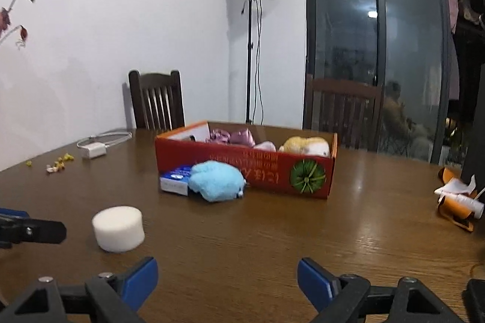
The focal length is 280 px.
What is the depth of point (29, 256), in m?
0.267
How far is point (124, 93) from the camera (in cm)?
103.0
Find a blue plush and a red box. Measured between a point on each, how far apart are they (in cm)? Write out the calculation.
Blue plush: pixel (218, 181), depth ≈ 40.6 cm
Red box: pixel (269, 171), depth ≈ 44.1 cm
Gap in the image plane ≈ 8.3 cm
Depth gap = 44.1 - 40.6 = 3.5 cm
Straight-line distance = √(gap in the image plane² + depth gap²) = √(8.3² + 3.5²) = 9.0 cm
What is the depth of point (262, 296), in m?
0.236
